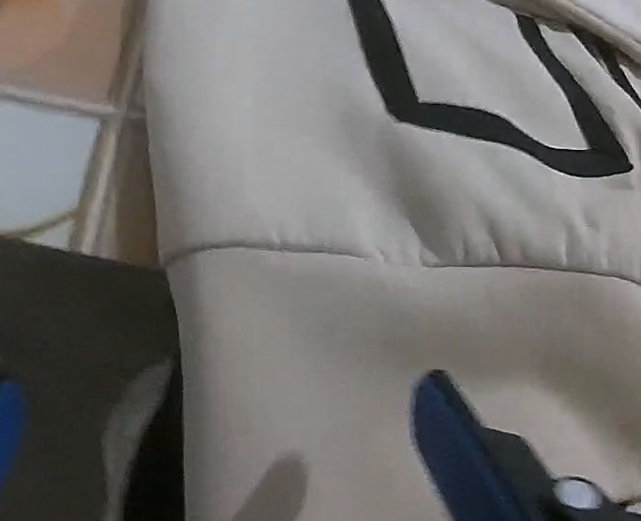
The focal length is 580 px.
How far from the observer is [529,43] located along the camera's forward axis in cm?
26.1

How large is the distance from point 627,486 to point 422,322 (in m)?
0.127

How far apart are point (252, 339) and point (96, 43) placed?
0.112 metres

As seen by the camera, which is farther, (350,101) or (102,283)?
(350,101)

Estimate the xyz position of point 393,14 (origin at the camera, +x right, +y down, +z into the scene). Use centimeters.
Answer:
(3.3, -10.2, 22.6)

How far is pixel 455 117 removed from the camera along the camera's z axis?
0.197m

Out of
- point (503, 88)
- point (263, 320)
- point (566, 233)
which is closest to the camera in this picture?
point (263, 320)

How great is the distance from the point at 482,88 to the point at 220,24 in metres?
0.105

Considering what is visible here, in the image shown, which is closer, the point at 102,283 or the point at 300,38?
the point at 102,283

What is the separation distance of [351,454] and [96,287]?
0.080 metres

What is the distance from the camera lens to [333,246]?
151 mm

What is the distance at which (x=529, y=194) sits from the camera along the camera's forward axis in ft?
0.599

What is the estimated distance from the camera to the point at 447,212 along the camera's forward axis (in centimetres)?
16.6

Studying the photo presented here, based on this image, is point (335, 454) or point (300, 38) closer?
point (335, 454)

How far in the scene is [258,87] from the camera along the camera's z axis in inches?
6.63

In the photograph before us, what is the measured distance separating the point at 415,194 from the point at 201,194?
6.3cm

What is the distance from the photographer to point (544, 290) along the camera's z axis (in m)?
0.172

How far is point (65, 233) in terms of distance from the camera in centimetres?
13.8

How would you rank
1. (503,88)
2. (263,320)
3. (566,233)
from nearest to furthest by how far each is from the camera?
(263,320)
(566,233)
(503,88)

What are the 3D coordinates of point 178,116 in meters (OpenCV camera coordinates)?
(-0.040, -0.041, 0.157)

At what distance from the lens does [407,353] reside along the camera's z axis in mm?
155

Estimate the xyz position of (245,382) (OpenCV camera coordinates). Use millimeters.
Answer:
(-17, 29, 134)

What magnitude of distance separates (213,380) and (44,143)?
0.081m
